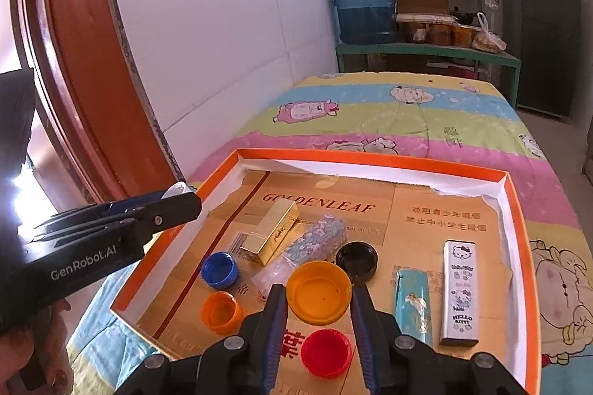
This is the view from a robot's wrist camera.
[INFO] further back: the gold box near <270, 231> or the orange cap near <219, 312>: gold box
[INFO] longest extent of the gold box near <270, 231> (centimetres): 6
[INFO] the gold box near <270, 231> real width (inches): 1
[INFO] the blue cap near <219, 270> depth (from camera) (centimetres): 21
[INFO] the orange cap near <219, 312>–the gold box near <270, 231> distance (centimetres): 8
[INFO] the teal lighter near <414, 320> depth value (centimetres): 15
